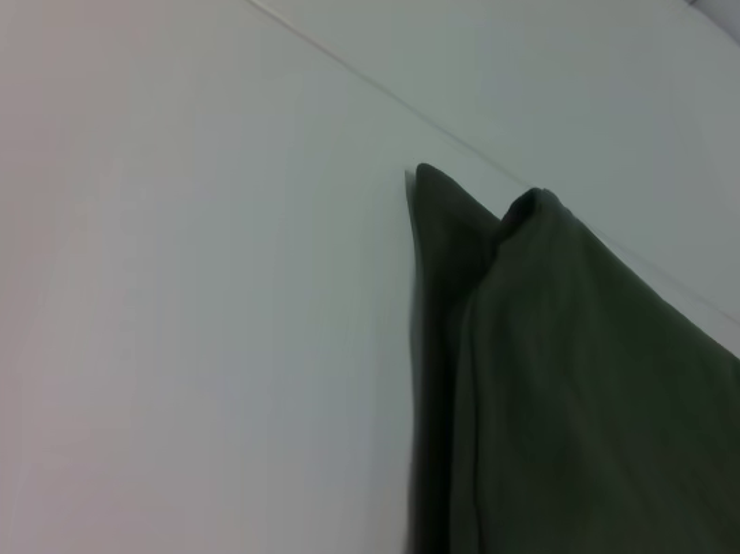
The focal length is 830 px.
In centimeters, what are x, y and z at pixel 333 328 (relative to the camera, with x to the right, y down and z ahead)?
(-1.1, 1.6, 24.9)

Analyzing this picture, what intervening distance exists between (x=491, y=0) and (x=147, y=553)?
431 mm

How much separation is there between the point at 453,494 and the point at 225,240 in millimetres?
99

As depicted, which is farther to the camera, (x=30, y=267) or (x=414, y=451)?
(x=414, y=451)

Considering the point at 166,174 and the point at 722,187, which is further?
the point at 722,187

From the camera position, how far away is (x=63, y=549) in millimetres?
165

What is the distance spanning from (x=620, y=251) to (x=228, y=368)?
264 millimetres

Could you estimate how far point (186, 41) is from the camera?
28.6cm

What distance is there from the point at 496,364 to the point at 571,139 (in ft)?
0.736

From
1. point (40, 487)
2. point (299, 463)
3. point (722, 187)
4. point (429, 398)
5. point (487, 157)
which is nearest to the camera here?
point (40, 487)

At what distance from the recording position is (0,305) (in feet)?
0.616

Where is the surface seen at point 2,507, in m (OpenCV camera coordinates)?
(-0.071, 0.044, 0.163)

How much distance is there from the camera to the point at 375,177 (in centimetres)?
31.2

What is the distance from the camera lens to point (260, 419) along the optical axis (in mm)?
213

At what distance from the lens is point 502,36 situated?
1.620ft

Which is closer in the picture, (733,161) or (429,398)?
(429,398)

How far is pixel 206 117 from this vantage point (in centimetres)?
26.9

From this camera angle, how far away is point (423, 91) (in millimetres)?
381

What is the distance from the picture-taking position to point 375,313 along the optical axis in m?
0.266

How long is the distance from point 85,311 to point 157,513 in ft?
0.170

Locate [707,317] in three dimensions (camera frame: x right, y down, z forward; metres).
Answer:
(0.180, 0.022, 0.443)

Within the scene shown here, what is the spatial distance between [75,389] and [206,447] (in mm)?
33

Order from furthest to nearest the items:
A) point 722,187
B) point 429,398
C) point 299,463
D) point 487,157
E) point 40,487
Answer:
point 722,187
point 487,157
point 429,398
point 299,463
point 40,487
